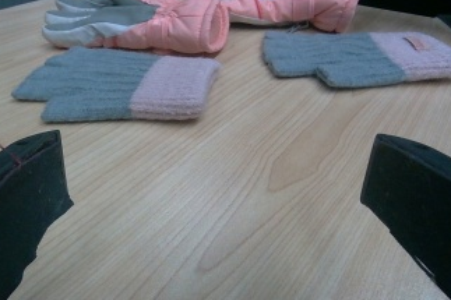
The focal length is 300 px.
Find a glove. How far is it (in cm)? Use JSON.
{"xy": [98, 84], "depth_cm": 23.8}
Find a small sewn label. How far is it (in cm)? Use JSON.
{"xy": [419, 45], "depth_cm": 27.0}
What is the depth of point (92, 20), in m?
0.305
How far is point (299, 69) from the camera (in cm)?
25.8
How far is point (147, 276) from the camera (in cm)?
12.9
